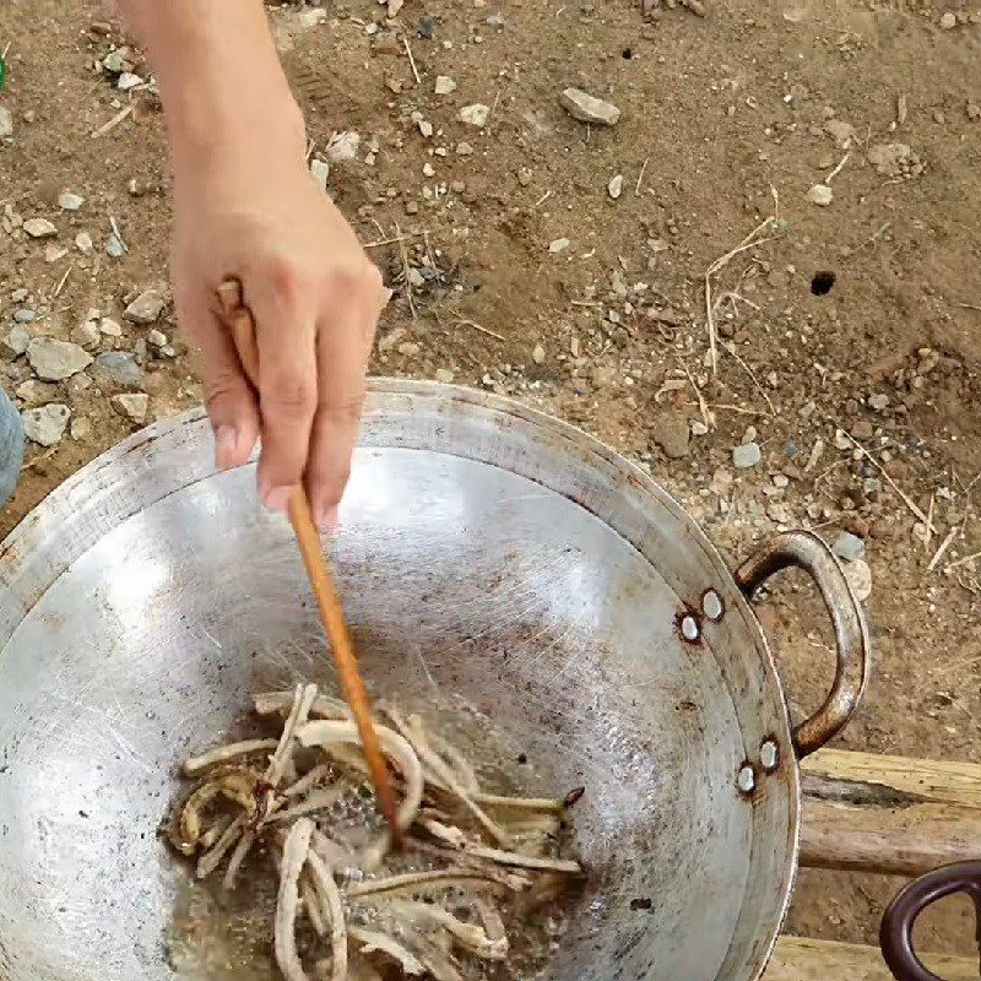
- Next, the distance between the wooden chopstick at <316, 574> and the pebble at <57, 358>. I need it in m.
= 0.439
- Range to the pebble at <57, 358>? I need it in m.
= 1.027
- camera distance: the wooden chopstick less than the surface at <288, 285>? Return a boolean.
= False
